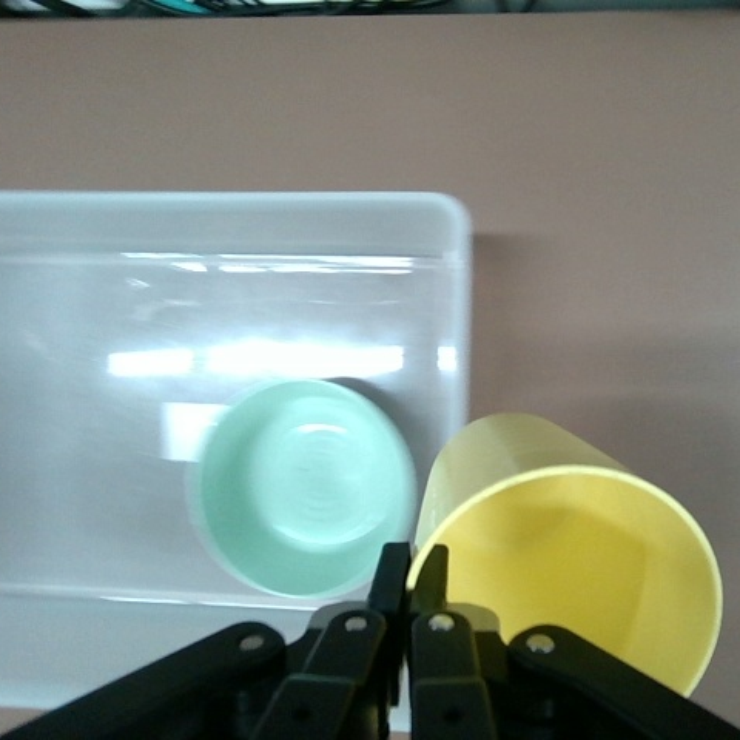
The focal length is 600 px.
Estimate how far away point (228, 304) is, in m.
0.362
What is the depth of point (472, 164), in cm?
35.5
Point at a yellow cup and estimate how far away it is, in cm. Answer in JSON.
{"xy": [557, 535], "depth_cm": 21.3}
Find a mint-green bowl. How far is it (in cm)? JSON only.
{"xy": [302, 492], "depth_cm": 36.3}
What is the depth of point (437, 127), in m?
0.356
